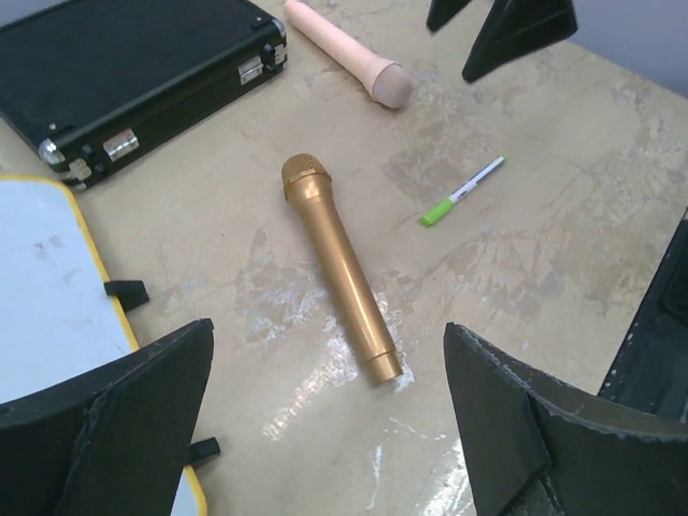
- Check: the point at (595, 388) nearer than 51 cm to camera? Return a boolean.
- True
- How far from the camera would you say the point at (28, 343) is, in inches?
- Maybe 11.3 in.
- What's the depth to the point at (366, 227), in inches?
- I'd estimate 16.9 in.
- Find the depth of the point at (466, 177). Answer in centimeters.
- Approximately 47.1 cm.
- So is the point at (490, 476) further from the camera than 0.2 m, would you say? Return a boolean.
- False
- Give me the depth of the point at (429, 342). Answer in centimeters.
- I'd estimate 37.5 cm.
